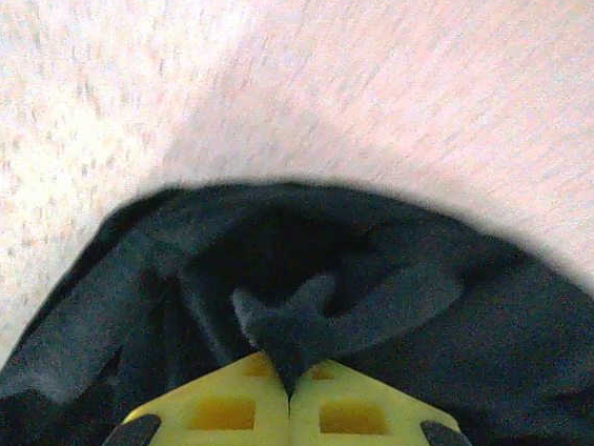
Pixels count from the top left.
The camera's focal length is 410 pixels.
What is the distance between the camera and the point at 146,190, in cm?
20.9cm

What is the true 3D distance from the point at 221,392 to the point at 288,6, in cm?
23.4cm

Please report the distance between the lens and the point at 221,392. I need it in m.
0.071m

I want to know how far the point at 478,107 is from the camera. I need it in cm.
28.1cm

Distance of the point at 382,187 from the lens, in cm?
25.3cm

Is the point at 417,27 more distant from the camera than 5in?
Yes

